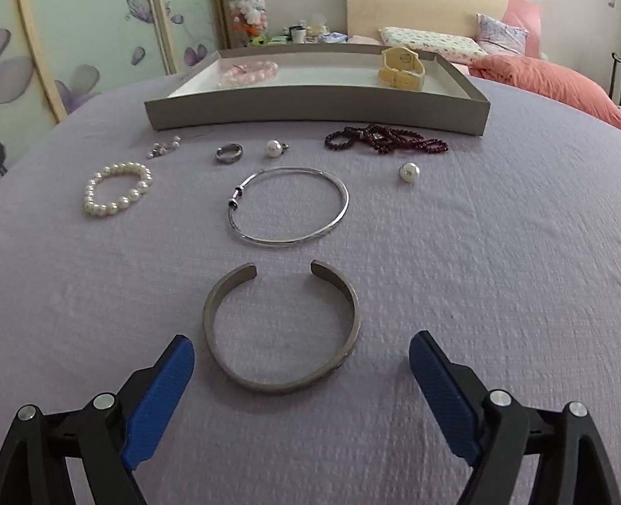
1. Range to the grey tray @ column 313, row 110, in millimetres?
Around 244 mm.
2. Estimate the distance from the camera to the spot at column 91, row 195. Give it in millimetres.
Around 201 mm.
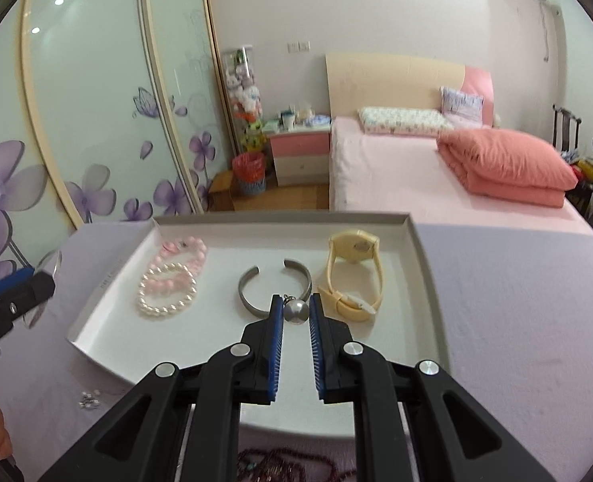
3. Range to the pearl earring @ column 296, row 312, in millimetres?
Around 124 mm.
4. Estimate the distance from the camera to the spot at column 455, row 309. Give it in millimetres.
Around 181 mm.
